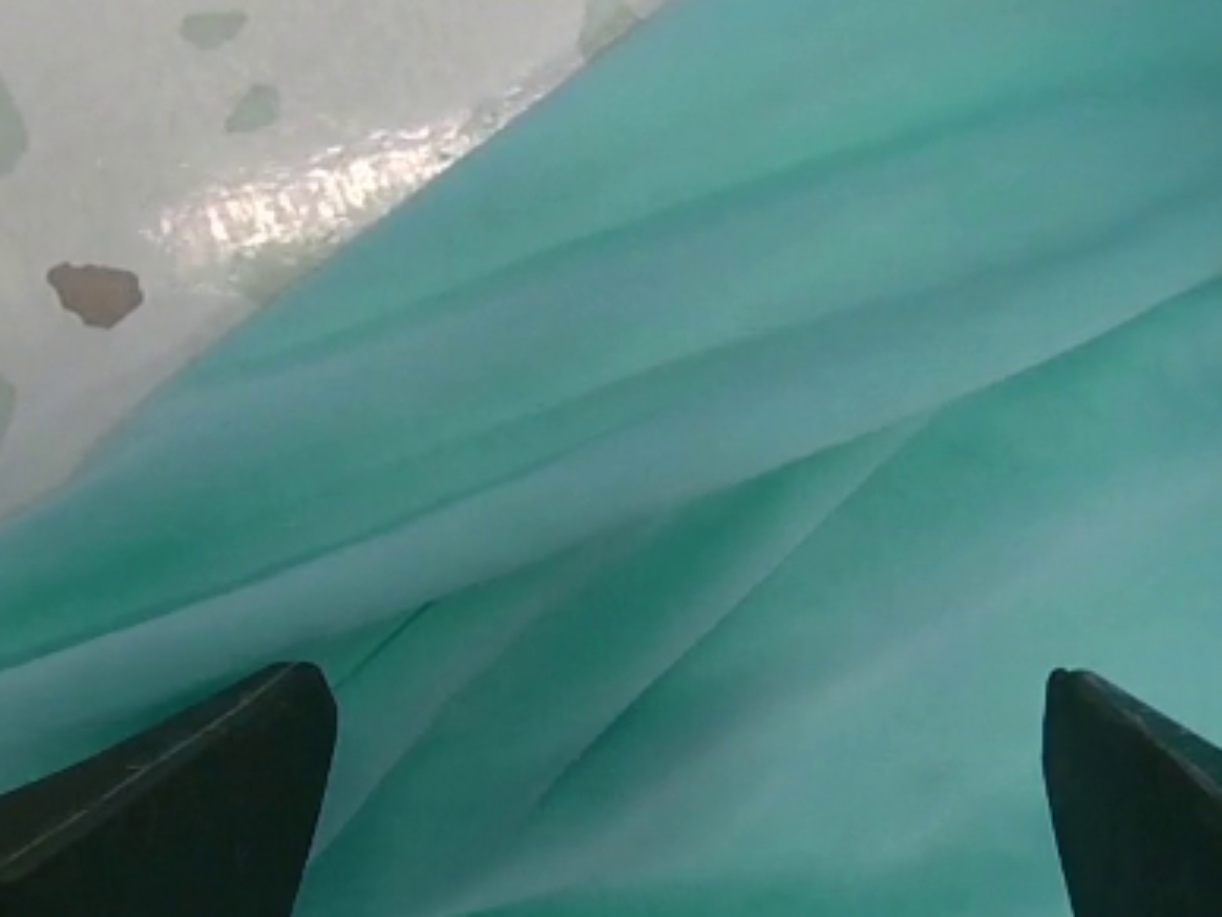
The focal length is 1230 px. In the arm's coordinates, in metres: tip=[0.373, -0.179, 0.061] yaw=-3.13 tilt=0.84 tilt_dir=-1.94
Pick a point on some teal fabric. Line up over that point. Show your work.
Teal fabric: pixel (993, 300)
Spot straight below the gripper: (586, 631)
Offset right in the picture ≈ 0.079 m
Offset up in the picture ≈ 0.053 m
Picture right, in the arm's axes = (cos(yaw), sin(yaw)) = (cos(-3.13), sin(-3.13)) = (-1.000, -0.012)
Picture up, in the arm's axes = (-sin(yaw), cos(yaw)) = (0.012, -1.000)
Move = offset right × picture right + offset up × picture up = 0.079 × (-1.000, -0.012) + 0.053 × (0.012, -1.000) = (-0.078, -0.054) m
Goal = tip + move = (0.373, -0.179) + (-0.078, -0.054) = (0.295, -0.233) m
Distance to move = √((-0.078)² + (-0.054)²) = 0.095 m
Lined up already (within 0.02 m)? 0.095 ≥ 0.02, so no
